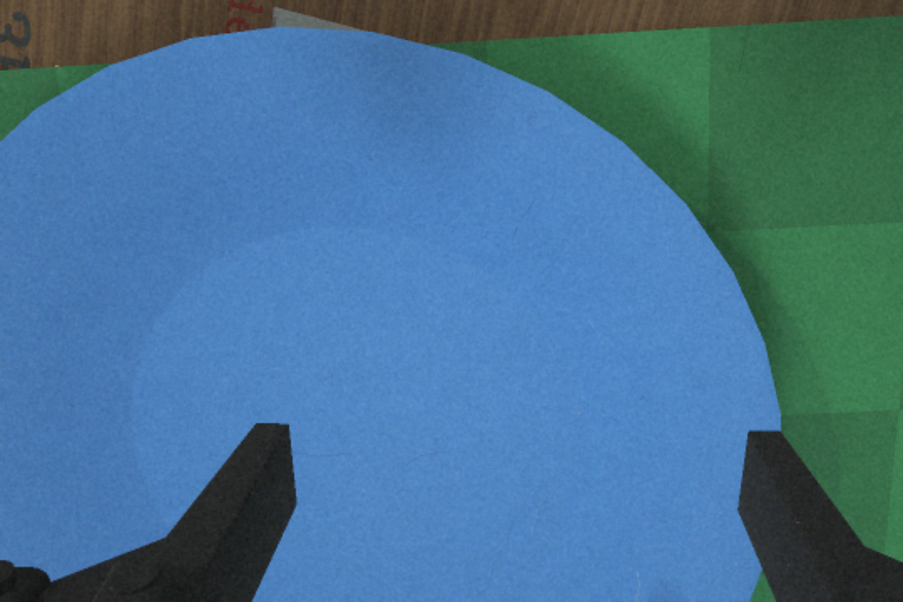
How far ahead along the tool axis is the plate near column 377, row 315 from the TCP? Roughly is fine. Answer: 3 in or so.
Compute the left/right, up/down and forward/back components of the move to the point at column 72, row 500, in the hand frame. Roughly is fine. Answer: Estimate: 5 in to the left, 2 in down and 3 in forward.
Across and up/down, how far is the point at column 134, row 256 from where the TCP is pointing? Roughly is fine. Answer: About 4 in to the left and 0 in up.
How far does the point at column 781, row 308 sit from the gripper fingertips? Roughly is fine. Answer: roughly 4 in
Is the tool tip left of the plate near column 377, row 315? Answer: no
